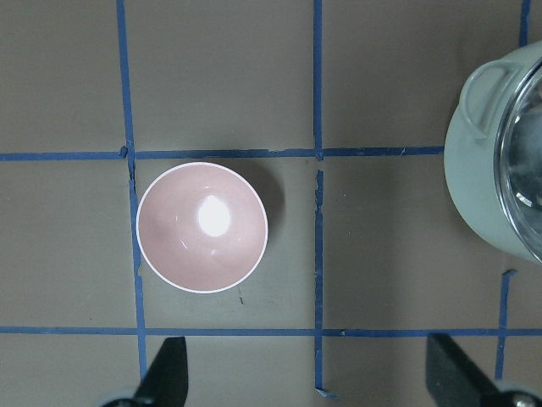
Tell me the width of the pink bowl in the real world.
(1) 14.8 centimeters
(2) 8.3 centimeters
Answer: 1
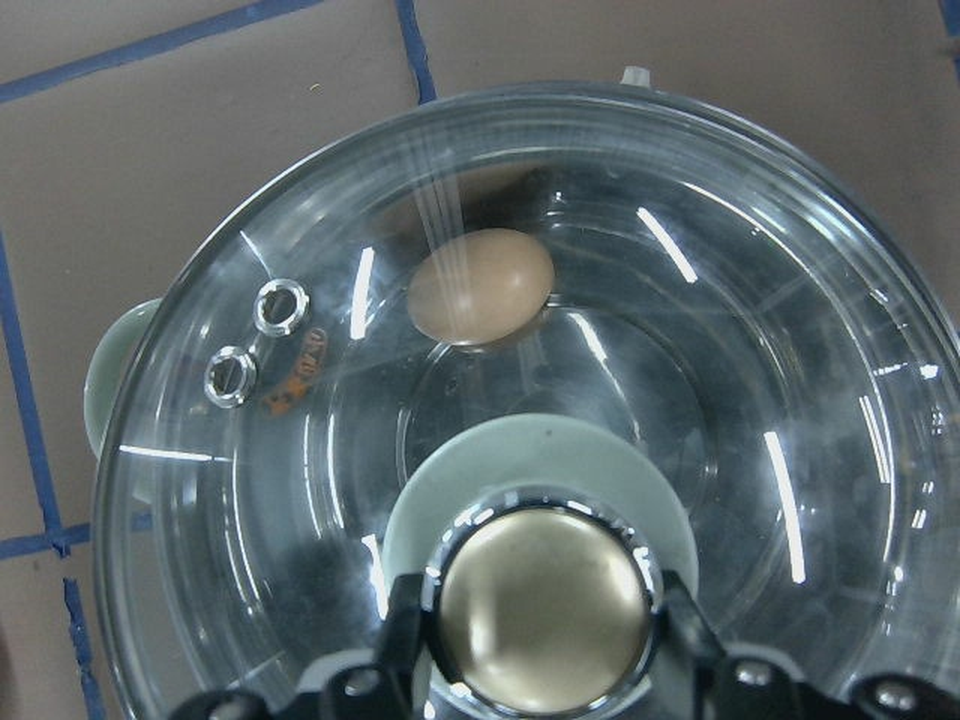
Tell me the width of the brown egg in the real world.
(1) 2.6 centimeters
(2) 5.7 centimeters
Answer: 2
